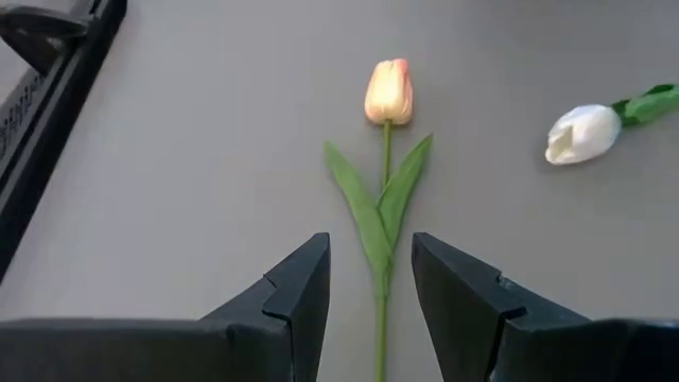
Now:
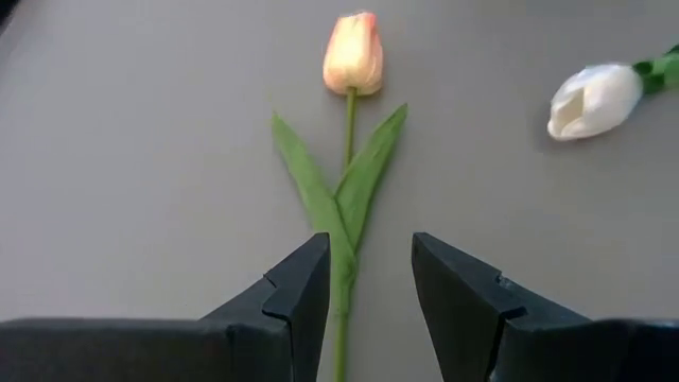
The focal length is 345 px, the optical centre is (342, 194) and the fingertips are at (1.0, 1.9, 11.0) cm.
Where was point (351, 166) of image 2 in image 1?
[389, 182]
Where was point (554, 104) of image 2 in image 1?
[550, 137]
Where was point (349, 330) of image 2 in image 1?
[389, 314]
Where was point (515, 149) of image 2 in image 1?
[519, 171]
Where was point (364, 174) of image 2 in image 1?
[399, 189]
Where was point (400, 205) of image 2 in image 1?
[427, 214]
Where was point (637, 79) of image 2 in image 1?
[615, 118]
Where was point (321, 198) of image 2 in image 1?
[366, 209]
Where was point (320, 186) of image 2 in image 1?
[365, 199]
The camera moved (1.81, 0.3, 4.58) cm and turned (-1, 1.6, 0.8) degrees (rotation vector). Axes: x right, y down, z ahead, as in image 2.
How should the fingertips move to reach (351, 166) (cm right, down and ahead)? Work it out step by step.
Same point in image 1: (389, 182)
Lens distortion: small
Corrected for the turn = (389, 182) rotated by (1, -1.6, -0.8) degrees = (379, 175)
Parallax in x = 379 - 351 = 28 px
Pixels from centre = 379 - 342 = 37 px
Depth = (focal length * move right - pixels from centre * move ahead) / parallax = (345 * 1.81 - 37 * 4.58) / 28 = (624.45 - 169.46) / 28 = 454.99 / 28 = 16.2 cm
Right of the camera = (x - centre x) * depth / focal length = (351 - 342) * 16.2 / 345 = 0.4 cm
Down from the camera = (y - centre y) * depth / focal length = (166 - 194) * 16.2 / 345 = -1.3 cm
Offset = (right, down, depth) - fingertips = (0.4, -1.3, 16.2) - (1.0, 1.9, 11.0) = (-0.6, -3.2, 5.2) cm
Between the fingers? no
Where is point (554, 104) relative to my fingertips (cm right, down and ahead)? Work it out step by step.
Same point in image 1: (550, 137)
Lens distortion: small
Corrected for the turn = (550, 137) rotated by (1, -1.6, -0.8) degrees = (537, 129)
Parallax in y = 129 - 104 = 25 px
Pixels from centre = 129 - 194 = -65 px
Depth = (focal length * move down - pixels from centre * move ahead) / parallax = (345 * 0.3 - (-65) * 4.58) / 25 = (103.5 - (-297.7)) / 25 = 401.2 / 25 = 16.0 cm
Right of the camera = (x - centre x) * depth / focal length = (554 - 342) * 16.0 / 345 = 9.8 cm
Down from the camera = (y - centre y) * depth / focal length = (104 - 194) * 16.0 / 345 = -4.2 cm
Offset = (right, down, depth) - fingertips = (9.8, -4.2, 16.0) - (1.0, 1.9, 11.0) = (8.8, -6.1, 5.0) cm
Between the fingers? no
